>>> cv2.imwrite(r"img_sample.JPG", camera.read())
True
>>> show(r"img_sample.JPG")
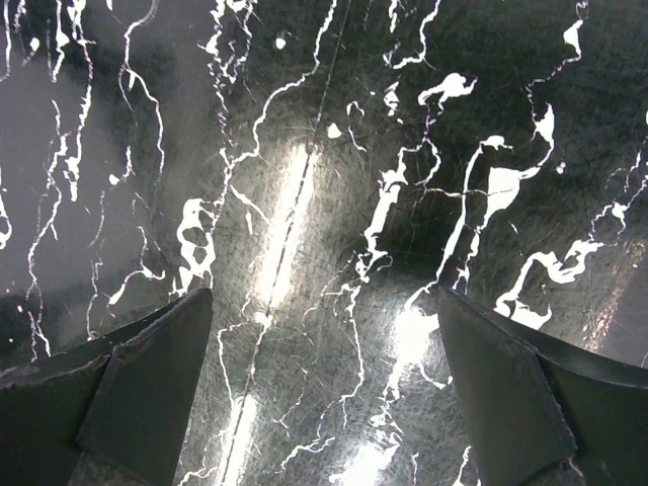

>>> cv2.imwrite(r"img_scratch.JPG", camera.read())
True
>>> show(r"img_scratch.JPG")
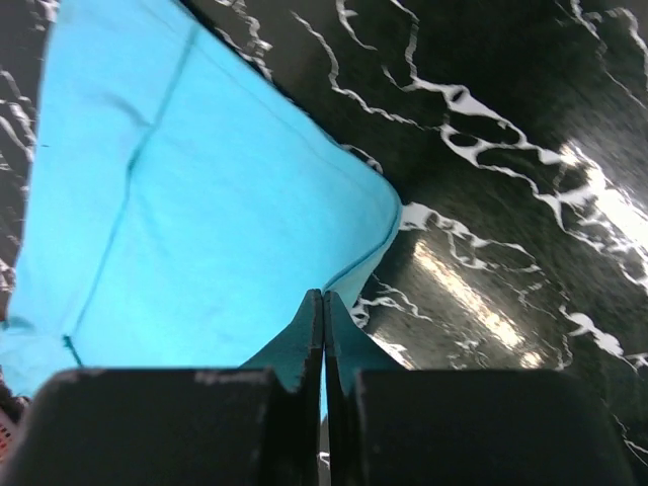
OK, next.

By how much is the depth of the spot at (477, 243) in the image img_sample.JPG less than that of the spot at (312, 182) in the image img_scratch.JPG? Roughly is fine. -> 5 centimeters
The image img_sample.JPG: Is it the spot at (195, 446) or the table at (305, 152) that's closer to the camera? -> the table at (305, 152)
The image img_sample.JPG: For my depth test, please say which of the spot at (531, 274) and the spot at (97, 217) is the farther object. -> the spot at (97, 217)
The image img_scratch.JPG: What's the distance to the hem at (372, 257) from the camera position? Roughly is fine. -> about 22 centimeters
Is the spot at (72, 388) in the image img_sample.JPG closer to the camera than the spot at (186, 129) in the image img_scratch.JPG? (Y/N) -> Y
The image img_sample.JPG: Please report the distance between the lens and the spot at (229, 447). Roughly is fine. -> about 25 centimeters
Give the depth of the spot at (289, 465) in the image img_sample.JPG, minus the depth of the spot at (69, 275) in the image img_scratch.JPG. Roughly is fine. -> -15 centimeters
